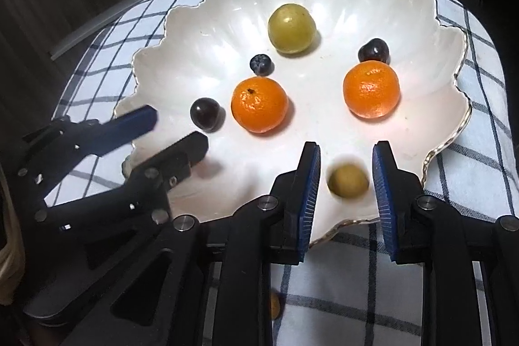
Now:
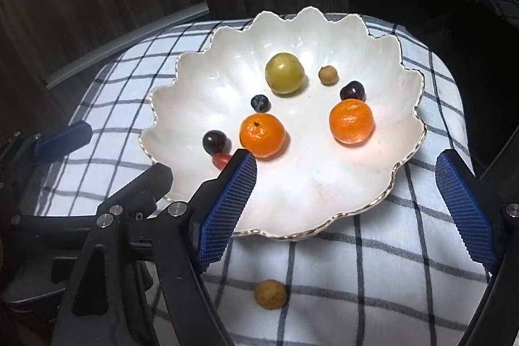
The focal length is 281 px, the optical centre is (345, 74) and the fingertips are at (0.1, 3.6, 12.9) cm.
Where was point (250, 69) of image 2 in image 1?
[252, 24]
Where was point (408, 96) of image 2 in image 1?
[445, 59]
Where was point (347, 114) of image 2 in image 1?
[367, 81]
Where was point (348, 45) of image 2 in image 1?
out of view
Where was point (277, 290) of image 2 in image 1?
[272, 299]
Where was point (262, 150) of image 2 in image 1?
[259, 124]
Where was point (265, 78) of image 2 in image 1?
[268, 34]
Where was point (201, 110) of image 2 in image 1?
[193, 73]
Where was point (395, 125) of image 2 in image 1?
[427, 96]
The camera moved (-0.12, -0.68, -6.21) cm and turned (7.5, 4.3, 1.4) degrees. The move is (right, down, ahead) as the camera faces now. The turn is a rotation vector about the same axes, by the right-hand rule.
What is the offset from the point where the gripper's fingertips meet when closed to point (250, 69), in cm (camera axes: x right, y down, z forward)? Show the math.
In image 1: (252, 24)
Lens distortion: small
With the camera's turn undone = (252, 24) rotated by (-7.5, -4.3, -1.4) degrees = (229, 63)
Parallax in x = 229 − 250 = -21 px
Pixels from centre = 229 − 345 = -116 px
Depth = (focal length × move right − pixels from centre × move ahead) / parallax = (281 × (-0.12) − (-116) × (-6.21)) / (-21) = (-33.72 − 720.36) / (-21) = -754.08 / (-21) = 35.9 cm
Right of the camera ≈ -12.6 cm
Down from the camera ≈ -0.7 cm
From the fingertips = (right, down, depth) − fingertips = (-12.6, -0.7, 35.9) − (0.1, 3.6, 12.9) = (-12.7, -4.3, 23.0) cm
Would the fingertips close on that exact spot? no
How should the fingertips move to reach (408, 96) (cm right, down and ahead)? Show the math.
In image 1: (445, 59)
Lens distortion: too large to triangulate
Estimated depth ≈ 26.7 cm
Right of the camera = (x − centre x) × depth / focal length = (408 − 345) × 26.7 / 281 = 6.0 cm
Down from the camera = (y − centre y) × depth / focal length = (96 − 74) × 26.7 / 281 = 2.1 cm
From the fingertips = (right, down, depth) − fingertips = (6.0, 2.1, 26.7) − (0.1, 3.6, 12.9) = (5.9, -1.5, 13.8) cm
Would the fingertips close on that exact spot? no
